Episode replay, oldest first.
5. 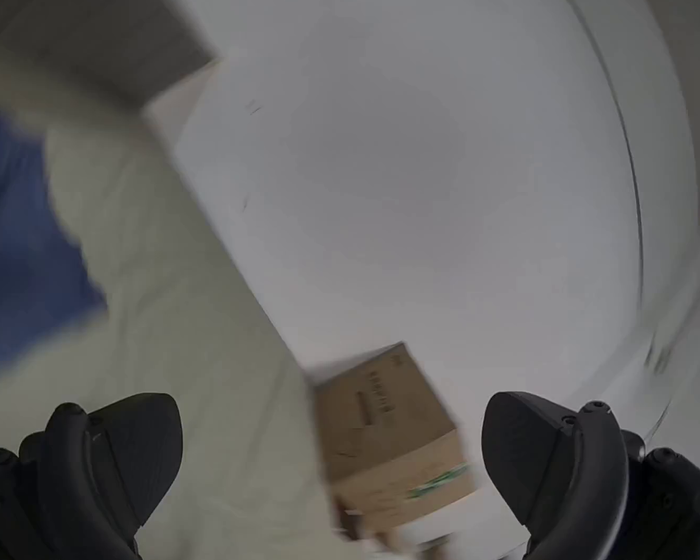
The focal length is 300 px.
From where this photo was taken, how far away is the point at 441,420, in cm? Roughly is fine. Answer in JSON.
{"value_cm": 96}
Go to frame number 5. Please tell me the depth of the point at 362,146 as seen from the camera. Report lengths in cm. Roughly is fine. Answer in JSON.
{"value_cm": 114}
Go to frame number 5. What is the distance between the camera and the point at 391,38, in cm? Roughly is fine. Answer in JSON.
{"value_cm": 101}
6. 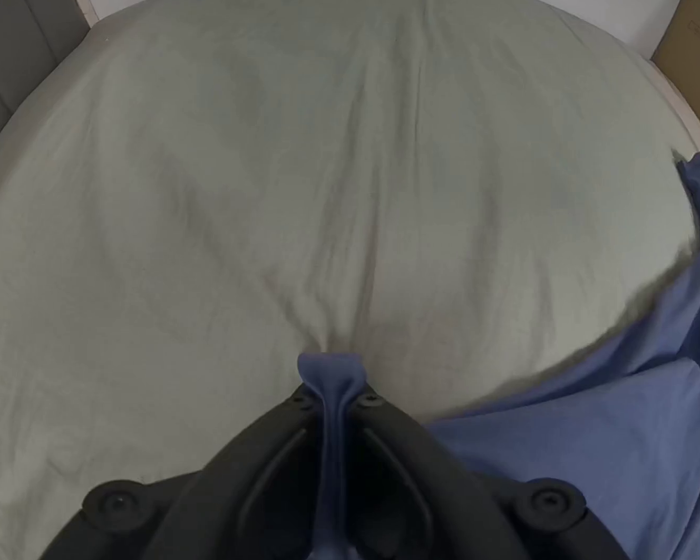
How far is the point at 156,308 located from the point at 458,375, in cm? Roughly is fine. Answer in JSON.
{"value_cm": 14}
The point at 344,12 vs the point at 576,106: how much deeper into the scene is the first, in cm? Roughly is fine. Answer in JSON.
{"value_cm": 4}
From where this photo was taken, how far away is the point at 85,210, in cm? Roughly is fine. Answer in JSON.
{"value_cm": 14}
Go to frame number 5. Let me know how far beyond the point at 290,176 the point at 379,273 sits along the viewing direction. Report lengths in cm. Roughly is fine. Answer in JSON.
{"value_cm": 21}
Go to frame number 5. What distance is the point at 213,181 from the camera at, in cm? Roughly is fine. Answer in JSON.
{"value_cm": 106}
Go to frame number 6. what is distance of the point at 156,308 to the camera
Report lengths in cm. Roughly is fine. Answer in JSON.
{"value_cm": 12}
